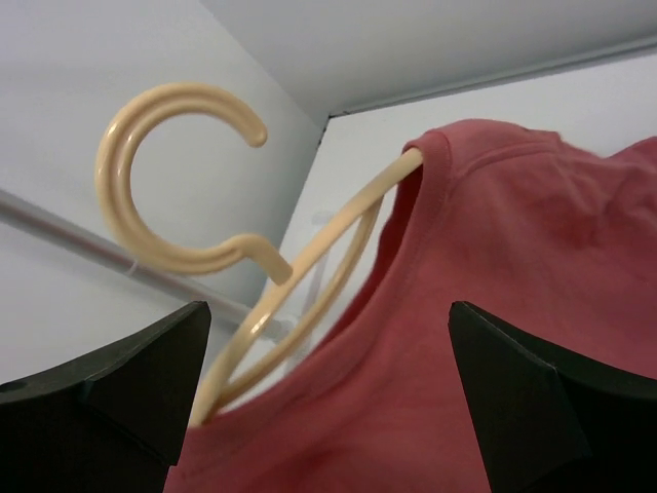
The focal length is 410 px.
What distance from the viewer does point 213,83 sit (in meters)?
0.68

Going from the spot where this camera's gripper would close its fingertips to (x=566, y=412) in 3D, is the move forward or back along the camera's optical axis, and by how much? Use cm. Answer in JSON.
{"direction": "back", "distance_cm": 7.3}

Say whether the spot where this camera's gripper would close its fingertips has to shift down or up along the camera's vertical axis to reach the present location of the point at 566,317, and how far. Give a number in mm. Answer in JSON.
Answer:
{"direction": "down", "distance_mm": 29}

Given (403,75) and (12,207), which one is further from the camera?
(403,75)

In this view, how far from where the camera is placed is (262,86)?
0.76 m

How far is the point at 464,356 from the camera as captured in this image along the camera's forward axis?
134mm

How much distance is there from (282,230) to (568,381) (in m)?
0.75

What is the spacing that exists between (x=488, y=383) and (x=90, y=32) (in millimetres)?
656

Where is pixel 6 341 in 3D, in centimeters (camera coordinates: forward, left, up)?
(47.8, 39.4, -10.8)

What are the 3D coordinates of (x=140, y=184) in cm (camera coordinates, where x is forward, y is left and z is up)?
(59.5, 29.0, 10.0)

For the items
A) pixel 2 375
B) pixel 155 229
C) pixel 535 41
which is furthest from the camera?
pixel 155 229

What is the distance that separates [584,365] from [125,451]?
4.05 inches

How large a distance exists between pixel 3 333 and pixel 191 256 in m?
0.49

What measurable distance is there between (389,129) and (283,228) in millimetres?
293

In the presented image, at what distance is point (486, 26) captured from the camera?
0.53m

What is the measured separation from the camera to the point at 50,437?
66mm

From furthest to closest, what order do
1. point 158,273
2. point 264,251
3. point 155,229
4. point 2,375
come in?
1. point 155,229
2. point 2,375
3. point 158,273
4. point 264,251

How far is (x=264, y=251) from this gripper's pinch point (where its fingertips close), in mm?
35

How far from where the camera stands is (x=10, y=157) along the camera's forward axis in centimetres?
48.0

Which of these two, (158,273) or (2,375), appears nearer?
(158,273)

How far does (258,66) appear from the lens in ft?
2.45

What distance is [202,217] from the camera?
67.2 centimetres

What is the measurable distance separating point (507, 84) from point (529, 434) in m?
0.56

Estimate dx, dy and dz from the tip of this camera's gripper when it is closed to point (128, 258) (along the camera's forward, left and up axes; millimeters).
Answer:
(211, 183, 16)

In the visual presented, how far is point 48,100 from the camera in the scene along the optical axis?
1.660 ft

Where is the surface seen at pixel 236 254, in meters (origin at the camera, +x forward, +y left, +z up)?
(0.152, 0.037, -0.001)

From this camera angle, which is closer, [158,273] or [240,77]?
[158,273]
